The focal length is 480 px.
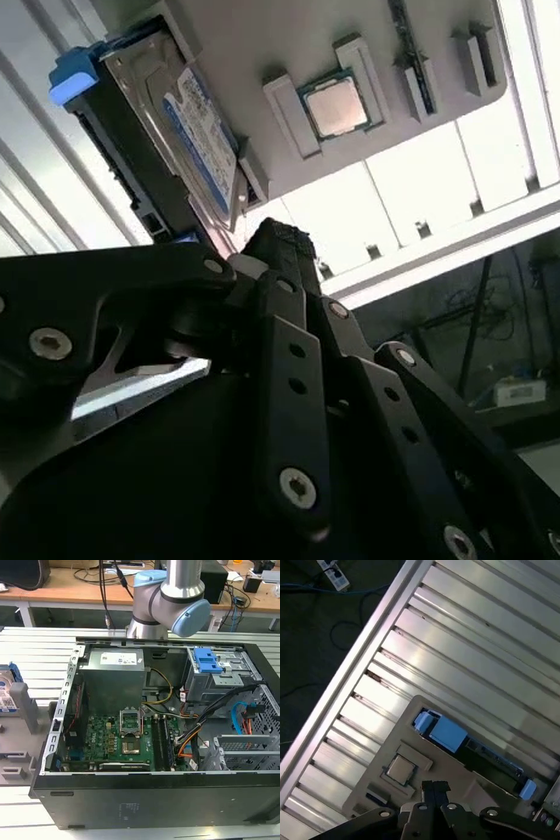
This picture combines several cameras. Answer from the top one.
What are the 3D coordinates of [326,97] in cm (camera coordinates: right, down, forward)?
(2.8, -11.2, 29.7)

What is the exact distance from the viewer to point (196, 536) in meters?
0.060

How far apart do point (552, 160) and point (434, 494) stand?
13.17 inches

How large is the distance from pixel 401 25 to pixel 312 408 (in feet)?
0.887

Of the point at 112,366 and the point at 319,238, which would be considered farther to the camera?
the point at 319,238

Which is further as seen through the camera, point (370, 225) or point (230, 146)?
point (370, 225)

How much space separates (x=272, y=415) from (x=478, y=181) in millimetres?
323

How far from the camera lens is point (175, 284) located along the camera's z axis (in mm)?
100

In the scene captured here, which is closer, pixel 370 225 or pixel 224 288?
pixel 224 288

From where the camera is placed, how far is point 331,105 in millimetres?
300

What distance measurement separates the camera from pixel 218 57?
0.289 meters

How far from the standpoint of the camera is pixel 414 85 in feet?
0.928

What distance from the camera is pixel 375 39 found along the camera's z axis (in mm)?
288

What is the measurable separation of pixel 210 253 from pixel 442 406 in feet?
0.205

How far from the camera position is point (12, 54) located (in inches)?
11.51

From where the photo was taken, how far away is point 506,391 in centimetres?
156.0

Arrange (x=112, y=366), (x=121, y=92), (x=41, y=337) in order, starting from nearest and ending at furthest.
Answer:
(x=41, y=337) → (x=112, y=366) → (x=121, y=92)

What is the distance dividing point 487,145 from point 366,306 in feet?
3.618

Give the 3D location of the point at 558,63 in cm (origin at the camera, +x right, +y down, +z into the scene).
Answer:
(17.3, -13.5, 30.9)

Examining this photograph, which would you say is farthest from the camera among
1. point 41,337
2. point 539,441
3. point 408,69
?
point 539,441

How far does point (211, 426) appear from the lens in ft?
0.253

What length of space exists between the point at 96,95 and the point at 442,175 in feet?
0.842

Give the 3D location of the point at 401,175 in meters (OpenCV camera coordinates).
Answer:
(0.085, -0.074, 0.345)
